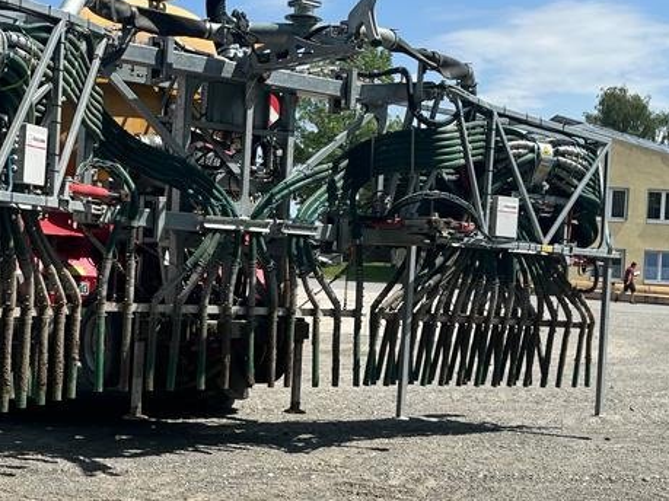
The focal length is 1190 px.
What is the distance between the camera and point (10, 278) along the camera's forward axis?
22.2ft

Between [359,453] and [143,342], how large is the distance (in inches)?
73.3

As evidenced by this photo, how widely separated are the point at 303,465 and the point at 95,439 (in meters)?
1.70

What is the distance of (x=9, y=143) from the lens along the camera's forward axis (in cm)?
660

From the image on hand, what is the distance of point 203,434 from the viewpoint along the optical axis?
941cm

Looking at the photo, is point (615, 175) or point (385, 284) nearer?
point (385, 284)

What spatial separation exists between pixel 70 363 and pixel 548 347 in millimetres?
4807

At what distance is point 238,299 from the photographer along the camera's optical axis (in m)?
8.99

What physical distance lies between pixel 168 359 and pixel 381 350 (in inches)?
77.3

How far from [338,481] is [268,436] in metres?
1.63

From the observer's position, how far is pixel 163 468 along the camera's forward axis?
26.4 ft

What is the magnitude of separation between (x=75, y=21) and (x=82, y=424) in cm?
363

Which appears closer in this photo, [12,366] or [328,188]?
[12,366]

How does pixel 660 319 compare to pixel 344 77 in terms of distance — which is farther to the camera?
pixel 660 319

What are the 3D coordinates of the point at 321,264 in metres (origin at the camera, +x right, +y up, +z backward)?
(-0.11, -0.11, -9.51)

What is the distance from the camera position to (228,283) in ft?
28.6

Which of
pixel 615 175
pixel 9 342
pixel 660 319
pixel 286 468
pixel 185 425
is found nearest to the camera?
pixel 9 342

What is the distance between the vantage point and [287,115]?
31.6 feet

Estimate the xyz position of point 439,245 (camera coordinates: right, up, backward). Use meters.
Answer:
(0.86, 0.04, -9.82)

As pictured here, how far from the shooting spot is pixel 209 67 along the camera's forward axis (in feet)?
29.2

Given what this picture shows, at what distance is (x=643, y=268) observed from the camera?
44207 mm

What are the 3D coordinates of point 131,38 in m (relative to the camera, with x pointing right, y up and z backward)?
(-1.45, 1.51, -8.44)

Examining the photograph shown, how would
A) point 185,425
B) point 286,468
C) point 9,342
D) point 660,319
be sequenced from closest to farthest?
point 9,342 < point 286,468 < point 185,425 < point 660,319
